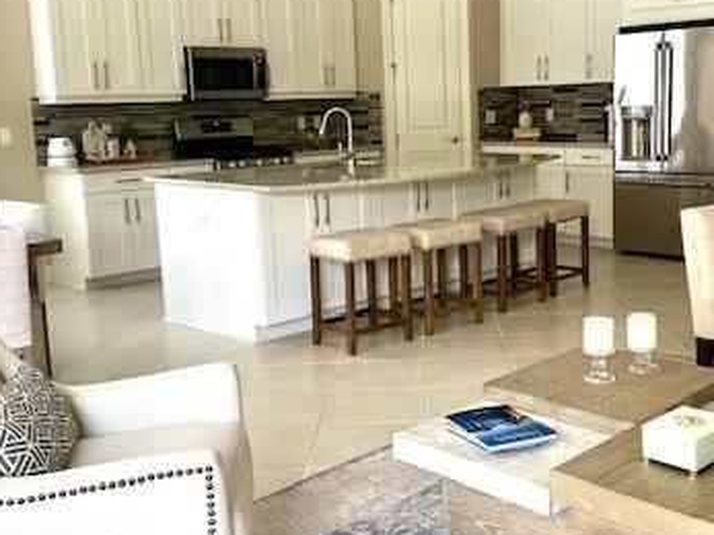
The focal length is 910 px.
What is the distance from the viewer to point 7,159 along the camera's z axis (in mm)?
6475

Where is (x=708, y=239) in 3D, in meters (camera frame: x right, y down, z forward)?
(1.59, -0.13, 3.99)

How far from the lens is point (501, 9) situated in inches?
311

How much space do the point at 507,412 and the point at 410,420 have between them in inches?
42.4

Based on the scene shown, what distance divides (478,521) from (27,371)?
4.16ft

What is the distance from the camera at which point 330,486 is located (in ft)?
10.0

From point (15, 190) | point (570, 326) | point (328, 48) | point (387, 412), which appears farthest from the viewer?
point (328, 48)

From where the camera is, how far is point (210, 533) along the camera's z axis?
5.83 ft

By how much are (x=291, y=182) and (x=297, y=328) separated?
2.71ft

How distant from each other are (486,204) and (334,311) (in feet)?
4.27

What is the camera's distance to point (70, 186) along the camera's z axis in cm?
640

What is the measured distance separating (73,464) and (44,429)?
5.9 inches

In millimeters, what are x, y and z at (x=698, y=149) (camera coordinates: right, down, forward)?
(2460, -852, 6347)

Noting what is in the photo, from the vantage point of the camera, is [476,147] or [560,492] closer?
[560,492]

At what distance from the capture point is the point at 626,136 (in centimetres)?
679

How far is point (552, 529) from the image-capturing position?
239 centimetres

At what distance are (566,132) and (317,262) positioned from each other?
4.01 metres

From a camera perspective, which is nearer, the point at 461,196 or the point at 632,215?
the point at 461,196

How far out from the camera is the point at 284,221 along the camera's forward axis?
15.8 ft

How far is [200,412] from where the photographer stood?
2357 mm

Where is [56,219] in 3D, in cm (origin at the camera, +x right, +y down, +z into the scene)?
(-214, -35, 662)

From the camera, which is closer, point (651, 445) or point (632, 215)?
point (651, 445)

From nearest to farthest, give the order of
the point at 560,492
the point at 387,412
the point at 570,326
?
the point at 560,492, the point at 387,412, the point at 570,326
